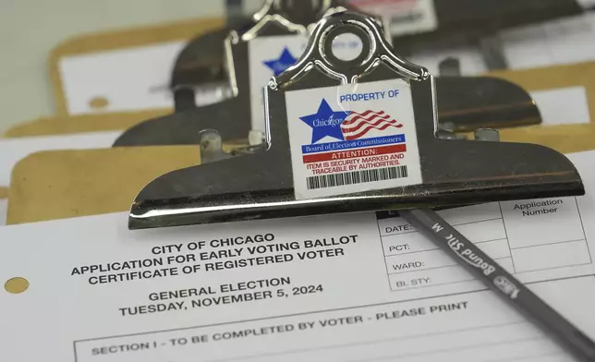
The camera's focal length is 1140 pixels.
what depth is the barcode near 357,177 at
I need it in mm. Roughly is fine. 379 millimeters.
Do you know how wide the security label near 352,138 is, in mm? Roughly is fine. 42 millimeters.
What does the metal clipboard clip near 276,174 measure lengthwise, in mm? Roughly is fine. 143 millimeters.
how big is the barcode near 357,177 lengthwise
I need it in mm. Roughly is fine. 33 millimeters.
